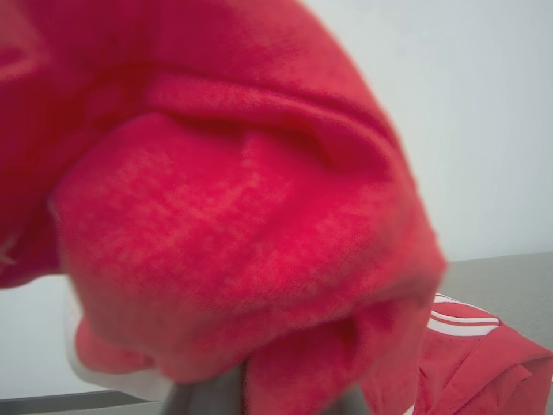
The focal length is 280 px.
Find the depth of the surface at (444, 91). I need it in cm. 62 cm.
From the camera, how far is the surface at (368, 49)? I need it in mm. 589 mm.
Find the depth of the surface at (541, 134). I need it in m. 0.67 m.
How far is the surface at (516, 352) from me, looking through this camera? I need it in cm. 21 cm.
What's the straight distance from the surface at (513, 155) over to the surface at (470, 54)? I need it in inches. 10 in.
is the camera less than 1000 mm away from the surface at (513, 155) Yes.
